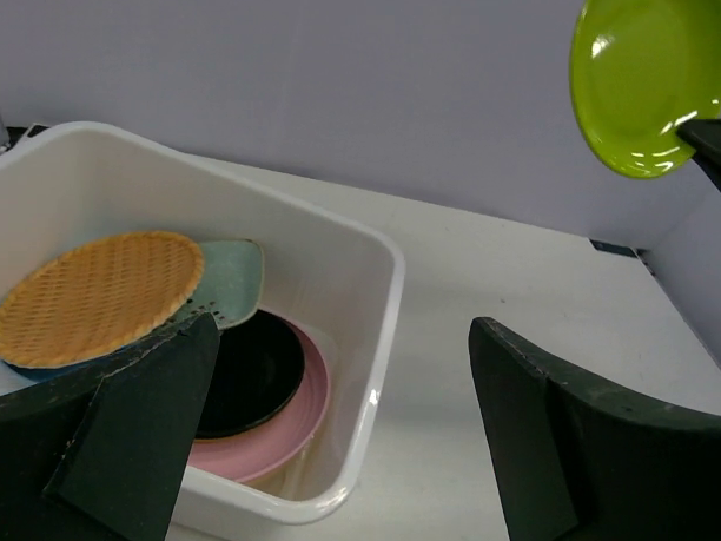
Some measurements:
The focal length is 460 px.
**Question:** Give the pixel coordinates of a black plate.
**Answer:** (x=255, y=370)

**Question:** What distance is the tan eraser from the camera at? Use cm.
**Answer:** This image doesn't seem to have a tan eraser in it.

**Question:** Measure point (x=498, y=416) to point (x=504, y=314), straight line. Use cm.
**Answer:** Best guess: 59.0 cm.

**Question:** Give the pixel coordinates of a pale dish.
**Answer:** (x=231, y=276)

